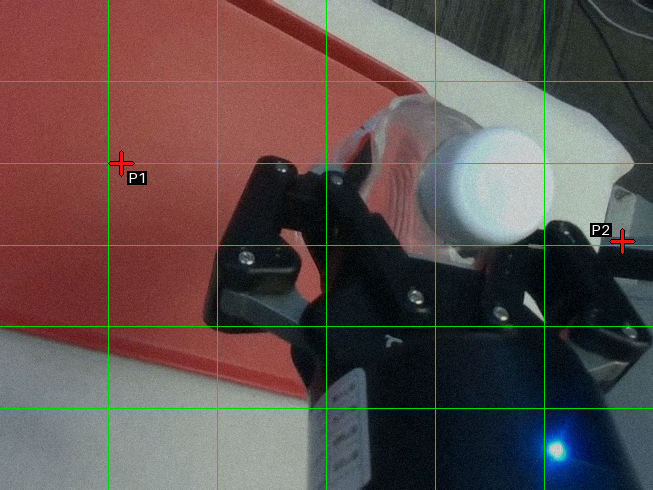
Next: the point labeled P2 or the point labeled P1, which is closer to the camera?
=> point labeled P1
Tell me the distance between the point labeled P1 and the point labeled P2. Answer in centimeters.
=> 133.2
